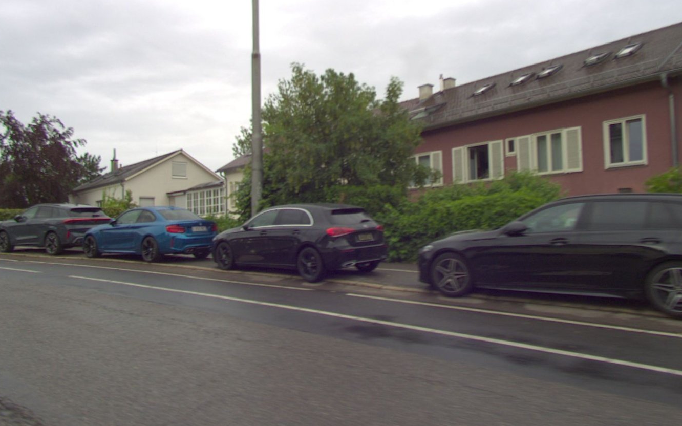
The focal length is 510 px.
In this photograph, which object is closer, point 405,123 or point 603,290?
point 603,290

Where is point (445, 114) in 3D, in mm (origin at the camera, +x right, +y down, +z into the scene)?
(4270, -3936, 21042)

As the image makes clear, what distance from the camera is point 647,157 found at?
49.9ft

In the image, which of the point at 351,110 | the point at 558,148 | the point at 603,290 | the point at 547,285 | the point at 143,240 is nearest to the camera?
the point at 603,290

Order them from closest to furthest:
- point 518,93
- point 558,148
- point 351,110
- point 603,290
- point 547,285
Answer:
point 603,290, point 547,285, point 351,110, point 558,148, point 518,93

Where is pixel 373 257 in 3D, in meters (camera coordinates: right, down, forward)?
(0.60, 0.81, 9.61)

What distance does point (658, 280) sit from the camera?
19.9ft

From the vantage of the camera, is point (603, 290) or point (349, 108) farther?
point (349, 108)

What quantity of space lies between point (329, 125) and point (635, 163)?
30.2 ft

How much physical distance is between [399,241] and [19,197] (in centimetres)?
4302

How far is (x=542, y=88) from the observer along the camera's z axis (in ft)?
58.0

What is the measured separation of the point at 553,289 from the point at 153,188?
122 ft

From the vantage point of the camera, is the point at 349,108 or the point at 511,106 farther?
the point at 511,106

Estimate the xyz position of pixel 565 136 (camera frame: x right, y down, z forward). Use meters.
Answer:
(7.42, -2.46, 17.09)

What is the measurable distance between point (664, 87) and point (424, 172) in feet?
23.6

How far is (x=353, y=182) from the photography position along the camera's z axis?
14.9 m

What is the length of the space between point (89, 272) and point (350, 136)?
747cm

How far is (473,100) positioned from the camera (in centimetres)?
2191

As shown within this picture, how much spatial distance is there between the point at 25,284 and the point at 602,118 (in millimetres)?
16354

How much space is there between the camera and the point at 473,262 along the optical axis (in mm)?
7602

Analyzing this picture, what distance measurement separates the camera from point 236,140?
4498 cm

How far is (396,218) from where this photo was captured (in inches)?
498

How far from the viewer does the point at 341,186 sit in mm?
13996
